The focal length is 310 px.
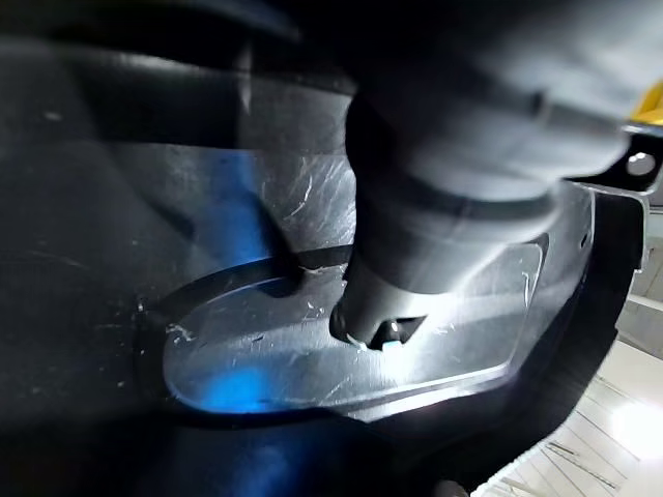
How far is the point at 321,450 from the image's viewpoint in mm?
134

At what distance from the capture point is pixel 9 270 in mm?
86

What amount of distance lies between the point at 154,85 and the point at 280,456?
0.139m

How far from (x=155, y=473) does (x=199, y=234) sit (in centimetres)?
9.1

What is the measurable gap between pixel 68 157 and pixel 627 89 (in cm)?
12.4

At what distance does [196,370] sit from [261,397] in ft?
0.097

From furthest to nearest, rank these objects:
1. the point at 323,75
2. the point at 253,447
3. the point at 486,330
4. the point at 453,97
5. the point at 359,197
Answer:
the point at 486,330 > the point at 253,447 > the point at 323,75 > the point at 359,197 > the point at 453,97

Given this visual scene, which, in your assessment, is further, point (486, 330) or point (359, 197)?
point (486, 330)

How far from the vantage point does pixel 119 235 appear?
0.097 meters

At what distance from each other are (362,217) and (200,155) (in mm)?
57

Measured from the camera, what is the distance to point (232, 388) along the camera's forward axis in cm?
12.4

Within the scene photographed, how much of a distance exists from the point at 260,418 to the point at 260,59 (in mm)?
133

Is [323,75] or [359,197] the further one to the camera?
[323,75]

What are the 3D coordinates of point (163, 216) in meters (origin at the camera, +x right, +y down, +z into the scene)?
(-0.057, -0.013, 0.100)

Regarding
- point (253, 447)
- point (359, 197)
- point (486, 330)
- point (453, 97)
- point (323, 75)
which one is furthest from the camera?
point (486, 330)

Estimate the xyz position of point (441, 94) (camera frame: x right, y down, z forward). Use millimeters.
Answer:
(16, -25, 48)

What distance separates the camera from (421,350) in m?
0.168

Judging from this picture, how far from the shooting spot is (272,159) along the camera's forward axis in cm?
10.4

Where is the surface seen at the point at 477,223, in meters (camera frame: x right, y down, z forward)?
(0.027, -0.007, 0.062)

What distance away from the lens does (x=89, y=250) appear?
3.72 inches

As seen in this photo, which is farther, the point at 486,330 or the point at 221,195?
the point at 486,330

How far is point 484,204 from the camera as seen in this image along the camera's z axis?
0.060 m

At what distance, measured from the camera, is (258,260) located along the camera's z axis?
0.114m
